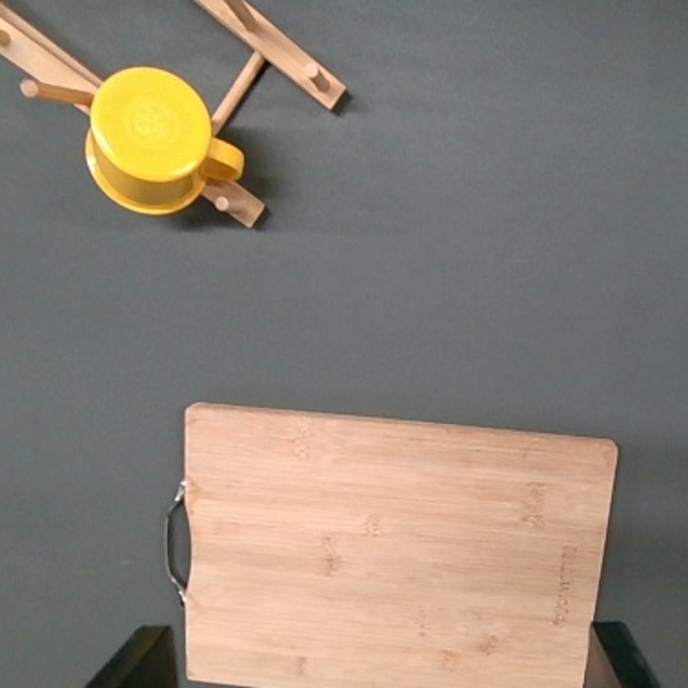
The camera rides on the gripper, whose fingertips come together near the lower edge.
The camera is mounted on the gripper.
To reach the wooden cutting board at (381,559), the hand has to go left.
The forward distance from the fingertips along the gripper's axis to the wooden cutting board is 385 millimetres.
